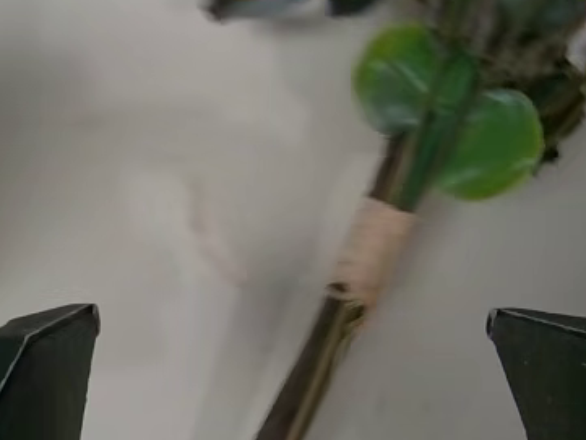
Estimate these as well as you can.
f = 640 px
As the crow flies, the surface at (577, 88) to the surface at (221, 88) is 8.6 centimetres.
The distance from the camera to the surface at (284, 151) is 16.4 centimetres.
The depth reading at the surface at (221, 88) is 16.7 centimetres.
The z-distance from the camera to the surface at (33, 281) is 15.7 centimetres.
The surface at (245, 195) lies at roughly 16.2 centimetres from the camera.
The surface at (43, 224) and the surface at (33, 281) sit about 1.5 centimetres from each other.
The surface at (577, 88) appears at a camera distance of 15.9 centimetres.
